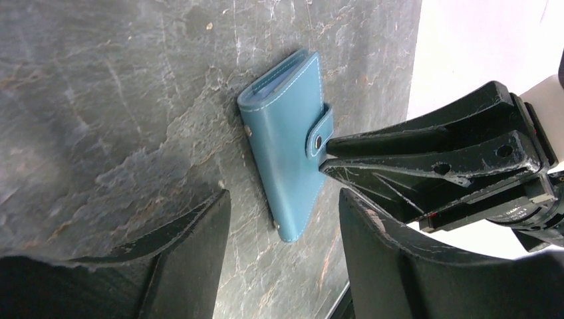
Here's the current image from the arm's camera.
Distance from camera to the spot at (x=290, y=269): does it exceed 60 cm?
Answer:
no
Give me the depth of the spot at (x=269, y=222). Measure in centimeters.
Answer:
about 19.4 cm
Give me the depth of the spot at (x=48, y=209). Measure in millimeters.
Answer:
about 87 mm
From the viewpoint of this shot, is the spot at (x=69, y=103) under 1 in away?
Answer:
no
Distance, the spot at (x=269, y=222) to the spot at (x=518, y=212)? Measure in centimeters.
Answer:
about 16.9 cm
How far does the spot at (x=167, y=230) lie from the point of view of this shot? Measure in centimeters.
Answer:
about 9.2 cm
